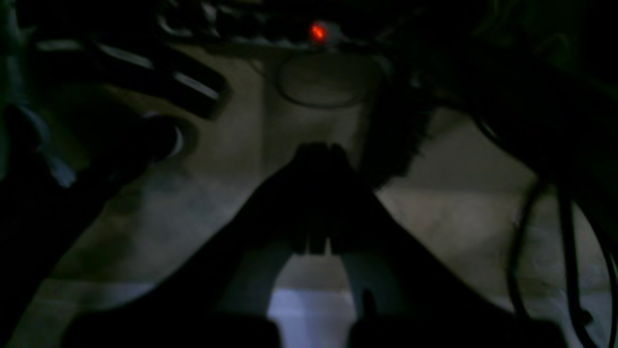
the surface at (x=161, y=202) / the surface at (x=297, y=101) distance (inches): 22.4
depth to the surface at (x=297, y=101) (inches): 26.1
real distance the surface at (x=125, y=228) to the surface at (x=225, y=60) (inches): 28.8
